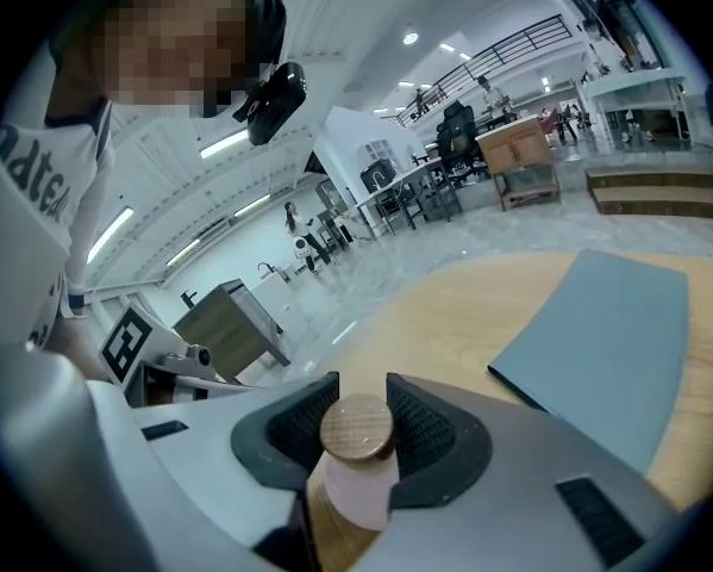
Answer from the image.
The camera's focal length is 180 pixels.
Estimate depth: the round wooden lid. Approx. 0.07 m.
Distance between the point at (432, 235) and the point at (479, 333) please Approx. 2.03 m.
